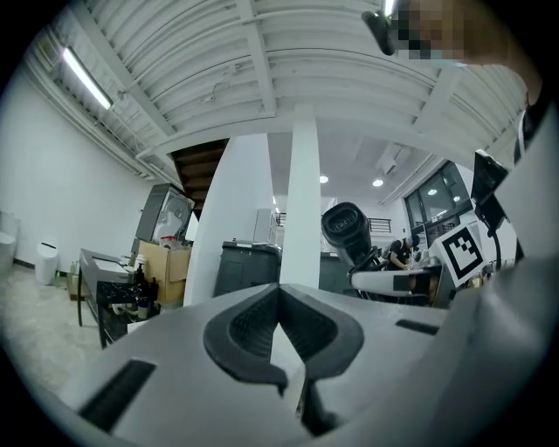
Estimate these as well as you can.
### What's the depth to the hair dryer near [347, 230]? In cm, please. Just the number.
17.7

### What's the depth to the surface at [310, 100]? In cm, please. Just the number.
119.1

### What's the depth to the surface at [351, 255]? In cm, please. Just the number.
19.5

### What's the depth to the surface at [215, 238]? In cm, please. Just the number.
127.2

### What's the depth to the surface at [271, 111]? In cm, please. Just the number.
116.6

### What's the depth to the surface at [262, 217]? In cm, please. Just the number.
255.1

